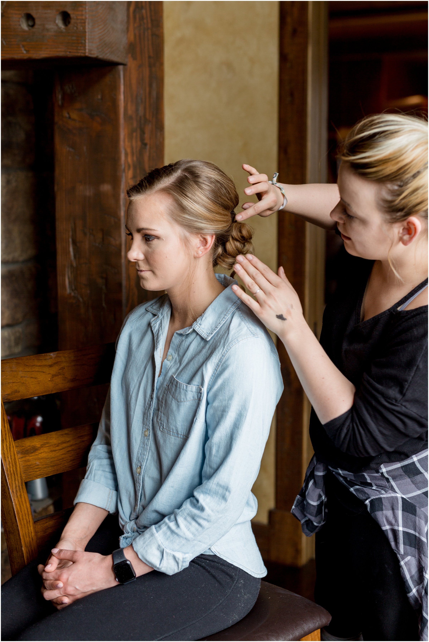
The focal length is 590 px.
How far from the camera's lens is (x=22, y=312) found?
2.16 metres

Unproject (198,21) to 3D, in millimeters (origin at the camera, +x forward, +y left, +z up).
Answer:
(2408, 64, 1225)

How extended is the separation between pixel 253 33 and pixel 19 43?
1122 mm

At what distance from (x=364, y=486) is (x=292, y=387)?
133cm

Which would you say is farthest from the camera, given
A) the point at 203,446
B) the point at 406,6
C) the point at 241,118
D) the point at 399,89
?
the point at 399,89

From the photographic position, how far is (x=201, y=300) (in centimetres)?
132

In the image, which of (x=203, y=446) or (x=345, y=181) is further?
(x=203, y=446)

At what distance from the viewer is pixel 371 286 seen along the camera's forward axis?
117cm

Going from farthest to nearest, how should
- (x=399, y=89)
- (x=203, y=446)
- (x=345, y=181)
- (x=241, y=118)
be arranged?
1. (x=399, y=89)
2. (x=241, y=118)
3. (x=203, y=446)
4. (x=345, y=181)

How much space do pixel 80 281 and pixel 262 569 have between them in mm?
981

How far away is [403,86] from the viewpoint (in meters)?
6.29

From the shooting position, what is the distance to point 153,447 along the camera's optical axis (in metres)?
1.26

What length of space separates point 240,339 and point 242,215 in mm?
277

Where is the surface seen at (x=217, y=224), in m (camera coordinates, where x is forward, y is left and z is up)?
(1.29, -0.01, 0.21)

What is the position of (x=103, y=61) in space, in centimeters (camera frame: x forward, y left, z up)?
(158, 30, 69)

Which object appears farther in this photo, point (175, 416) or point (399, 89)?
point (399, 89)

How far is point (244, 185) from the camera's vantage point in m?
2.45

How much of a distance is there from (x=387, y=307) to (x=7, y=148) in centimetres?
154

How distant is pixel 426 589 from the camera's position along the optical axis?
3.50ft

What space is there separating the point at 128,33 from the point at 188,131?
0.89m

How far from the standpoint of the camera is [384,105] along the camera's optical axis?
6.16 m

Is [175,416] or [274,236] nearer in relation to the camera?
[175,416]

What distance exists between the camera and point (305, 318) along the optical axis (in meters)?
2.50
